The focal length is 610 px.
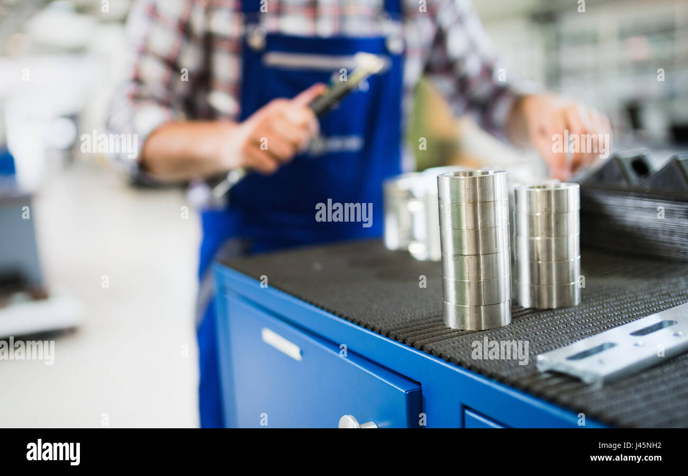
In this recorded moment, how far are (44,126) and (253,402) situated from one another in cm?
1806

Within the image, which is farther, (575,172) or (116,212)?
(116,212)

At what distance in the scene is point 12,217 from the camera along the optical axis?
129 inches

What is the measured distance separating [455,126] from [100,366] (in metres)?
4.03

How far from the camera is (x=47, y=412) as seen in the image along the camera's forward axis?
224 cm

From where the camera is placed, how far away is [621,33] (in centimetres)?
620

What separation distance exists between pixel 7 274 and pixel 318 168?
102 inches

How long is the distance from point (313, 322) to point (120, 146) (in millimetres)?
770

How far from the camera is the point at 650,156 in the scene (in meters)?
1.19

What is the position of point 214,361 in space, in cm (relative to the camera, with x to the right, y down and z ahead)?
(-28, 26, 130)

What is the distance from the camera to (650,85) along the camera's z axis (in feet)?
19.4

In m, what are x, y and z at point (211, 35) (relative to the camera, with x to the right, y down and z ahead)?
(-0.31, -0.47, 1.41)

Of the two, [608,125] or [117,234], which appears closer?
[608,125]

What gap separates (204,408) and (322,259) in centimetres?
42

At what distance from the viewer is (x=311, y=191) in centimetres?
148

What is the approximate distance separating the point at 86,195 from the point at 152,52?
8.92 m

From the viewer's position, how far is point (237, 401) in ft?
3.76

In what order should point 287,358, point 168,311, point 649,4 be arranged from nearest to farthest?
point 287,358 → point 168,311 → point 649,4

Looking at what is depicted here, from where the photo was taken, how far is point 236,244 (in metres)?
1.42

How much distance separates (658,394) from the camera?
504 mm

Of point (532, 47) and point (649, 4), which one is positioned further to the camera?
point (532, 47)

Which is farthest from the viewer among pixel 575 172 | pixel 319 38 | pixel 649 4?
pixel 649 4

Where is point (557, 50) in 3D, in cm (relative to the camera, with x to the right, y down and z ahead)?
(251, -220, 714)
